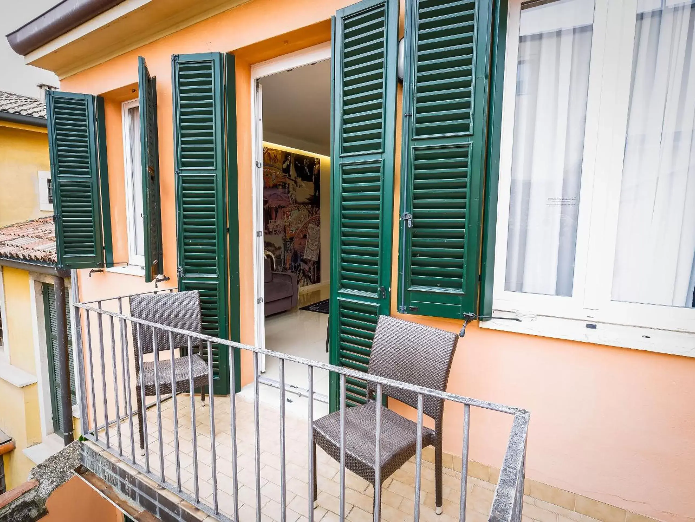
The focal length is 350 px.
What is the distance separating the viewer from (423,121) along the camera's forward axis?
6.89 ft

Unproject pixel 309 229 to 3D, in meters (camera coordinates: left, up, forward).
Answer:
(0.85, 0.73, 7.93)

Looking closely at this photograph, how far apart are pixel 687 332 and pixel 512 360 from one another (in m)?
0.85

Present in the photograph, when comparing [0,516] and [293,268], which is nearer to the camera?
[0,516]

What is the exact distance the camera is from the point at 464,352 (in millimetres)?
2244

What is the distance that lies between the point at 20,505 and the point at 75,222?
2774 millimetres

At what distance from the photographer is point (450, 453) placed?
2.34 m

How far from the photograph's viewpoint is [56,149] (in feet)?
12.7

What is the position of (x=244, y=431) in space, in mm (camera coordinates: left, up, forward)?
(780, -1299, 2650)

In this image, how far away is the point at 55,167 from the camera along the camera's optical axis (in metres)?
3.88

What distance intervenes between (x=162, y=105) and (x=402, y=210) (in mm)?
2811

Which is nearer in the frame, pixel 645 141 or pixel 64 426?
pixel 645 141

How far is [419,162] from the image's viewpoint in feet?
7.01

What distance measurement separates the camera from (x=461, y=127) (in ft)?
6.60

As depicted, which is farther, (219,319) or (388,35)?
(219,319)

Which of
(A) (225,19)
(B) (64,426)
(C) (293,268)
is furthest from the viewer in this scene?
(C) (293,268)

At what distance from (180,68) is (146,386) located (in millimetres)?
2622

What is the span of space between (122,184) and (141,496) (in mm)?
3420

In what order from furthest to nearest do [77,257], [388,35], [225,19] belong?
1. [77,257]
2. [225,19]
3. [388,35]

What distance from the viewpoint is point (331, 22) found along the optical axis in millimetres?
2435

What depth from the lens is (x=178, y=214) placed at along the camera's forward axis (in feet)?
10.3

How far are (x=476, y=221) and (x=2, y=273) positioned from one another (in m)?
8.09

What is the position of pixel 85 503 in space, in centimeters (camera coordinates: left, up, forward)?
(226, -209, 300)
